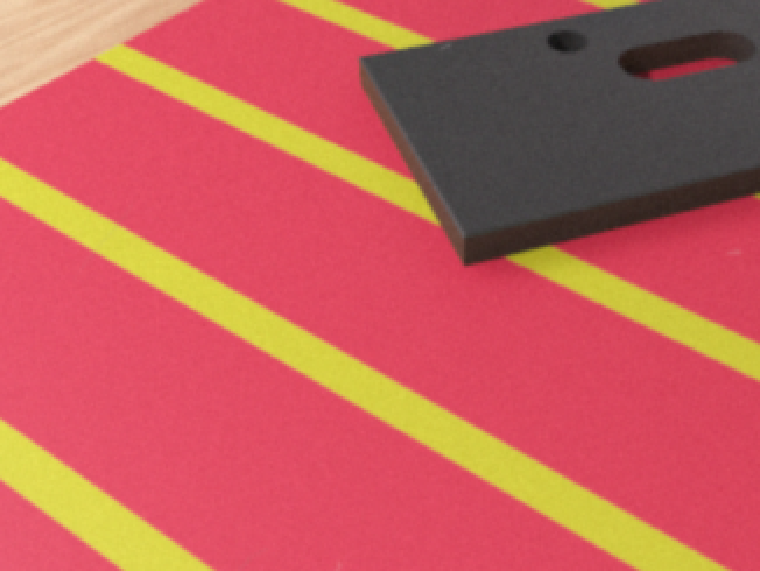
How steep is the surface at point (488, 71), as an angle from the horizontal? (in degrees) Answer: 0°
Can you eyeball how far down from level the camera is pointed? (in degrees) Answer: 41°
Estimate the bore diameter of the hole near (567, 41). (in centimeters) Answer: 1 cm
